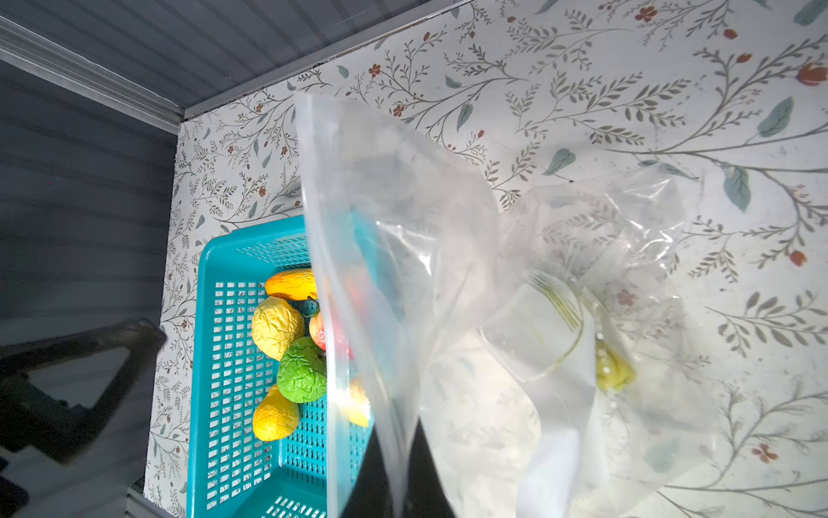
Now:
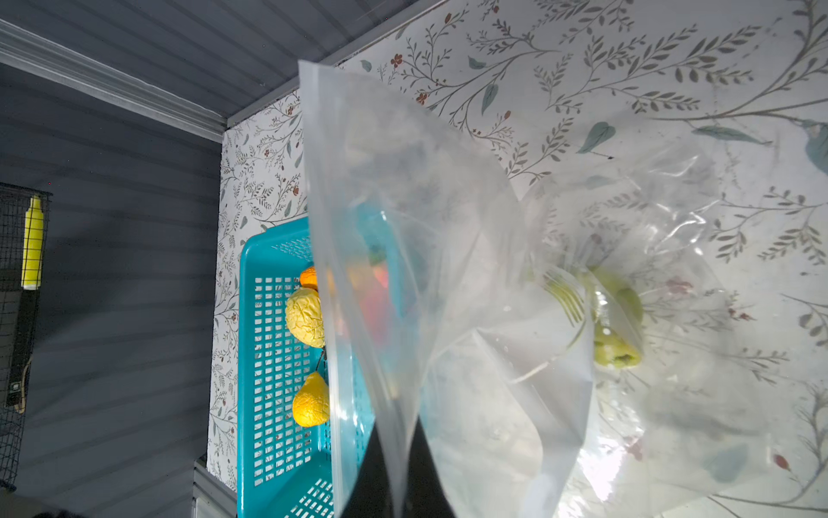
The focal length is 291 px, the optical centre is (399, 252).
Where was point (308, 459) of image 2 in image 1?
[267, 476]
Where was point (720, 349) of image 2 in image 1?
[659, 354]
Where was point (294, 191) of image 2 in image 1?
[260, 191]
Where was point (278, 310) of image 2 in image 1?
[240, 317]
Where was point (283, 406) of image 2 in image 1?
[241, 420]
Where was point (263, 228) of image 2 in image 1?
[223, 229]
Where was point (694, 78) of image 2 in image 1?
[640, 118]
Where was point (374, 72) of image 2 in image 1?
[351, 79]
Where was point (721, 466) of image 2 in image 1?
[658, 457]
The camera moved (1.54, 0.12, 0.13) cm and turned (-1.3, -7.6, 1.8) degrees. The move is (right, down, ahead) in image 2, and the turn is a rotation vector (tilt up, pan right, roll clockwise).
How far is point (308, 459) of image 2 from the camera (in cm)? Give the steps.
Same point in image 1: (267, 476)
Lens distortion: small, but non-square pixels can throw off triangulation
Estimated depth ≈ 42.8 cm
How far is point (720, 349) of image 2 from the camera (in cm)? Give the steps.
Same point in image 1: (659, 354)
Lens distortion: small
With the camera's turn undone = (659, 354) rotated by (1.3, 7.6, -1.8) degrees = (739, 351)
Disparity in x = 739 − 720 = 19 px
Pixels from centre = 739 − 399 = 340 px
Depth = (focal length × move right − pixels from centre × move ahead) / disparity = (291 × 1.54 − 340 × 0.13) / 19 = (448.14 − 44.2) / 19 = 403.94 / 19 = 21.3 cm
